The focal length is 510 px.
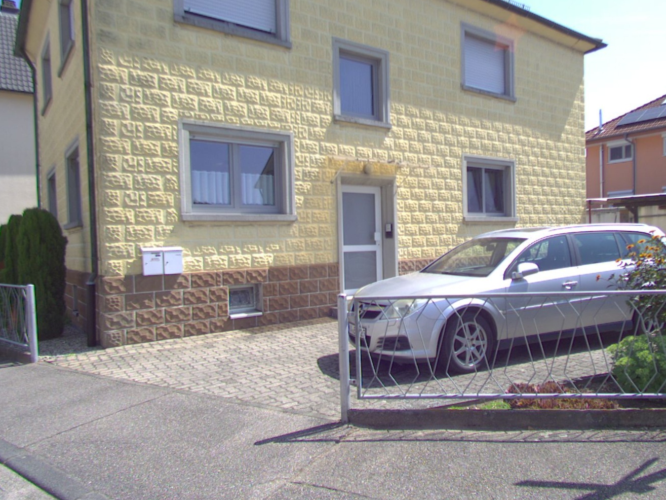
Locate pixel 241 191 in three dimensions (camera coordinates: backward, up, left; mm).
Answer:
(-8493, 934, 1492)

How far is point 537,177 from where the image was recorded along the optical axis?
41.1 feet

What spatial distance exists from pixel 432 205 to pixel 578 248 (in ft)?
16.2

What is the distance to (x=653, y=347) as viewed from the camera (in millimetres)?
5641

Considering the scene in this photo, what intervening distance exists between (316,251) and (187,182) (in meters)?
2.44

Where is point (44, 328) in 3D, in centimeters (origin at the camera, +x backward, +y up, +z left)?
(-805, -115, 433)

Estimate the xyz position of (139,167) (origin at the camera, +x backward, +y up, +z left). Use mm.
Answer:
(-7422, 1129, 2713)

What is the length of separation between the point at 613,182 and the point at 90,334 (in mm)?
28951

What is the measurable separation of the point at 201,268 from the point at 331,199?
260 centimetres

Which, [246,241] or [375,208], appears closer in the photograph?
[246,241]

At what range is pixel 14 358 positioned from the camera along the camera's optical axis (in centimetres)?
708

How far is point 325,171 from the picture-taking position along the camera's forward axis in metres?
9.08

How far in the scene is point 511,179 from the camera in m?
12.0

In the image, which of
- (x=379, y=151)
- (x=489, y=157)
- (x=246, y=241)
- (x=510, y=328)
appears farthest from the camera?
(x=489, y=157)

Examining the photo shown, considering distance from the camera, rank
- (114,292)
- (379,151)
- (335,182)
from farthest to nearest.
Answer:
(379,151) > (335,182) > (114,292)

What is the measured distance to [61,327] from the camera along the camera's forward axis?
27.2 feet

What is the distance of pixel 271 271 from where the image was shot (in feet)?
27.7

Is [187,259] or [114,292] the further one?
[187,259]

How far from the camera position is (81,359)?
8.46 meters

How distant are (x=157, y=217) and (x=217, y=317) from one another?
5.59ft

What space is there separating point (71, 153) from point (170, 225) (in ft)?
11.1

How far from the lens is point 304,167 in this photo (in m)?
8.85

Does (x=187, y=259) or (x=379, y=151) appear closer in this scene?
(x=187, y=259)
